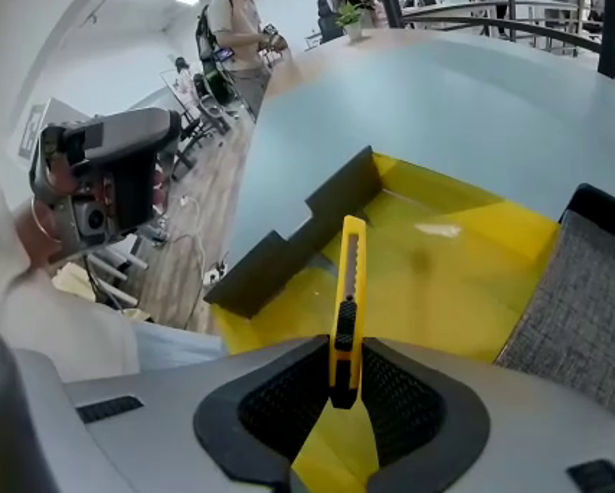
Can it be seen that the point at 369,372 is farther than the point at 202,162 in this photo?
No

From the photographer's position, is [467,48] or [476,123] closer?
[476,123]

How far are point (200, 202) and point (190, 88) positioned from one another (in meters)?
2.23

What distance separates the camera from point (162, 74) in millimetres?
3084

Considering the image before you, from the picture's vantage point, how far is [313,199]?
0.18 metres

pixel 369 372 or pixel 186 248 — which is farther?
pixel 186 248

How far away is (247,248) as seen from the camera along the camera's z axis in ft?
0.91

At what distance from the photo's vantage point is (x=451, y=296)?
128 mm

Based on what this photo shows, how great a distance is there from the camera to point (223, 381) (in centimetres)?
7.0

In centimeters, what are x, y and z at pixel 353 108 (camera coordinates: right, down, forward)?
(8.4, -27.1, 37.4)

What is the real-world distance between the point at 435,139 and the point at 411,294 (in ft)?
0.71

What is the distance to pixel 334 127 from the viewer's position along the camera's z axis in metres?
0.36

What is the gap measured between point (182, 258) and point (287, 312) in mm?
2139

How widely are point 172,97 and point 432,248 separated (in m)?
4.86

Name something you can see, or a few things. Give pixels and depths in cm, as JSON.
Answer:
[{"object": "open yellow box", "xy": [487, 277], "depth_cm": 11.9}, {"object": "yellow utility knife", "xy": [350, 270], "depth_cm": 11.2}]

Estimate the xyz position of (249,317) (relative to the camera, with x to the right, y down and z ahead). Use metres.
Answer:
(-0.055, 0.067, 0.203)

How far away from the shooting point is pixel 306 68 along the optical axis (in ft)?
2.73

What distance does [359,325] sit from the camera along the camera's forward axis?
10.5 centimetres
